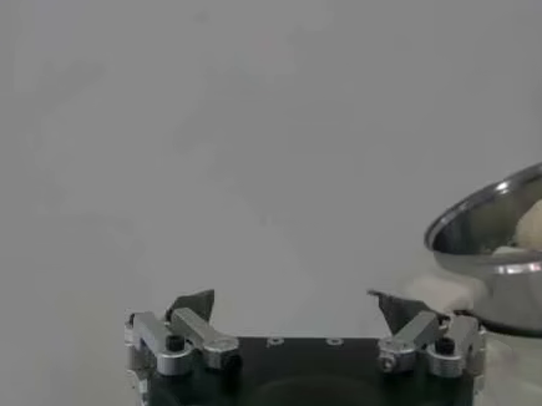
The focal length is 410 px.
Of the spot at pixel column 474, row 259 and the spot at pixel column 391, row 28, the more remote from the camera is the spot at pixel column 391, row 28.
Looking through the camera, the spot at pixel column 30, row 400 is about 65cm away.
The photo places the spot at pixel column 65, row 234 at a depth of 63cm.
In this image, the depth of the spot at pixel column 79, row 202 is roughly 63cm.
The distance between the lens and the spot at pixel column 4, row 169 is 62cm.
The distance between the camera and the spot at pixel column 224, row 156 comes out to 63cm.
